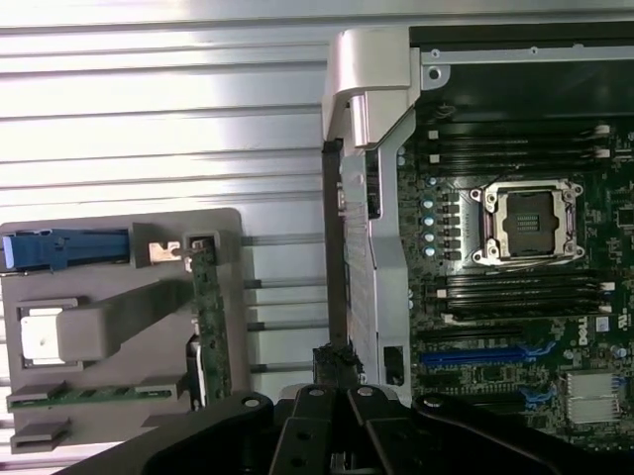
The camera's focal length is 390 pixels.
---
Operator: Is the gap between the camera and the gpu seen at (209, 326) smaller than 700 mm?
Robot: Yes
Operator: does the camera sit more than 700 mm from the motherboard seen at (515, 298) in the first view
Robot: No
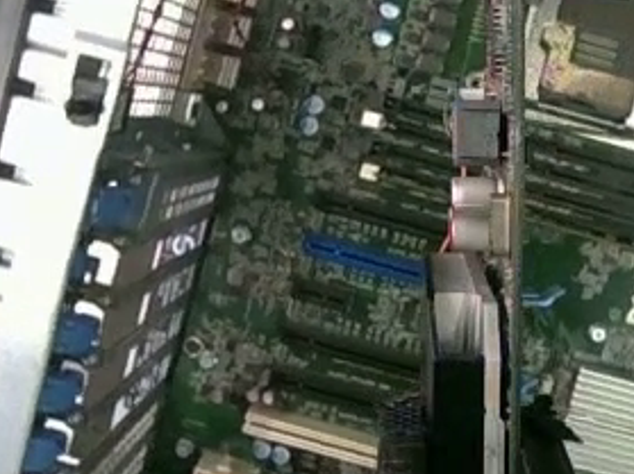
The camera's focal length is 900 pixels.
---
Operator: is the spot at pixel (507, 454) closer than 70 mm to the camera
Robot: No
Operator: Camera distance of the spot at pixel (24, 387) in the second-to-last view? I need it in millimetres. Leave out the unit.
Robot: 344
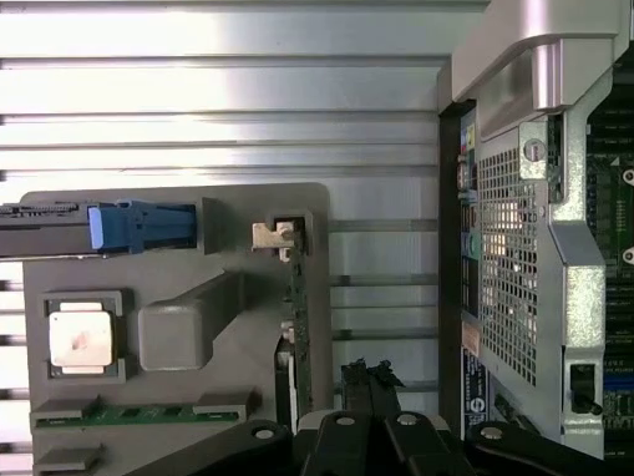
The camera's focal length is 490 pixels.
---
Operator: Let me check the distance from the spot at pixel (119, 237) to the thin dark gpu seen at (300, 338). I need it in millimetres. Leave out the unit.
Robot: 128
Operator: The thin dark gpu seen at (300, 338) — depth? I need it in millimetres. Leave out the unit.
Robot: 292
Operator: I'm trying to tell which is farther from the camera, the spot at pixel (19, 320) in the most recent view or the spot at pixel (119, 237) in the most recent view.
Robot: spot at pixel (19, 320) in the most recent view
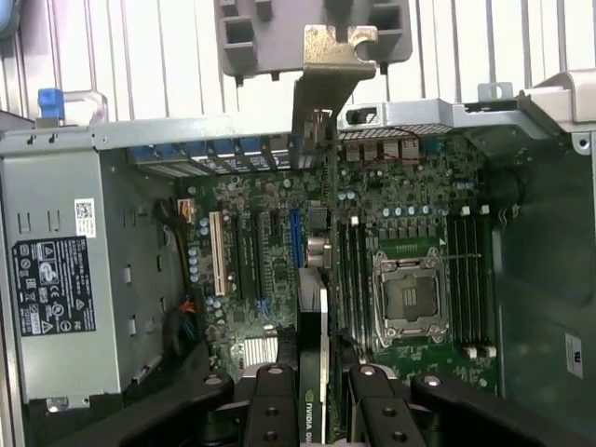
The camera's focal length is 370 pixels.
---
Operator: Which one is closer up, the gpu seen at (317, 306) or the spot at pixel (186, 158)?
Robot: gpu seen at (317, 306)
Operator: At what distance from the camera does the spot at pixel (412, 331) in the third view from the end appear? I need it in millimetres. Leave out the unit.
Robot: 402
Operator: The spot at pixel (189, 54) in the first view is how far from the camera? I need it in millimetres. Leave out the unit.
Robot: 352
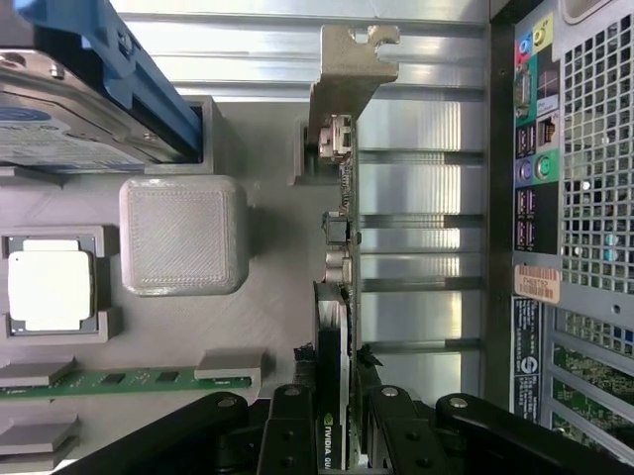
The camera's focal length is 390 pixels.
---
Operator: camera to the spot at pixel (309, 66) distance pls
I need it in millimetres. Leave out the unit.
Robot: 236
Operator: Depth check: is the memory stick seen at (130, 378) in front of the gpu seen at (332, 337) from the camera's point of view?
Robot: No
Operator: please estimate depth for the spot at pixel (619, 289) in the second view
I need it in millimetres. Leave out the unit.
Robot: 388
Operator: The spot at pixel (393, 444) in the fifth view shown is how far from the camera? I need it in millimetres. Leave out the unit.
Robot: 80
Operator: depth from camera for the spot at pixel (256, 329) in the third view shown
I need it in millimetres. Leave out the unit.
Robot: 357
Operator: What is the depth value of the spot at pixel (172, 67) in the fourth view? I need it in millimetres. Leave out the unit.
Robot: 400
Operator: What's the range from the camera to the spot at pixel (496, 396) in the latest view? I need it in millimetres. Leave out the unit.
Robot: 237
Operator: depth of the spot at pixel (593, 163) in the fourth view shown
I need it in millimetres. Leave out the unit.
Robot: 237
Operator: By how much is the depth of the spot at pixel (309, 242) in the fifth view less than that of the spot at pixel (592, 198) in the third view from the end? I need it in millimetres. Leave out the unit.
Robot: 92
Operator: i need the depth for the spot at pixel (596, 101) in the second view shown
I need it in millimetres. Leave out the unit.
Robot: 376
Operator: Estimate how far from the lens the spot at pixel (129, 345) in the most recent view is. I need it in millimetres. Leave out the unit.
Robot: 228
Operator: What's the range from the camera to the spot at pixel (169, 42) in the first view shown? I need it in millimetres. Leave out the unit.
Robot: 352
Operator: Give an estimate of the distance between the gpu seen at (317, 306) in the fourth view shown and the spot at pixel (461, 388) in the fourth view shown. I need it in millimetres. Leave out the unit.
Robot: 56
